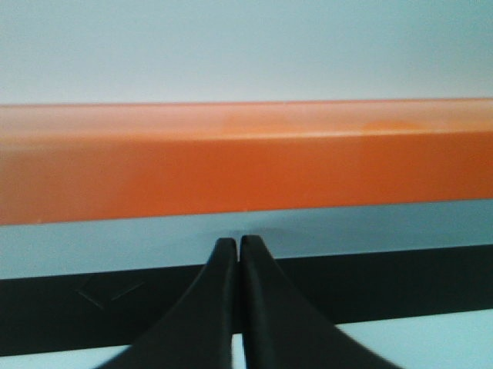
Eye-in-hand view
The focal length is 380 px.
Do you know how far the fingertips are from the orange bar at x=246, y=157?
Approximately 4 centimeters.

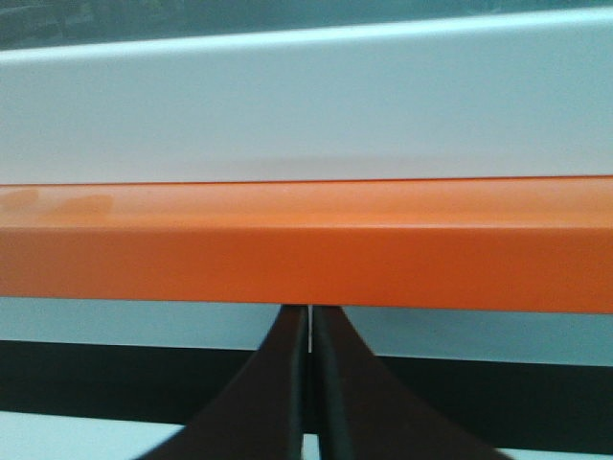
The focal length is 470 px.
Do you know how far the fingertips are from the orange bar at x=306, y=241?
Approximately 3 centimeters.

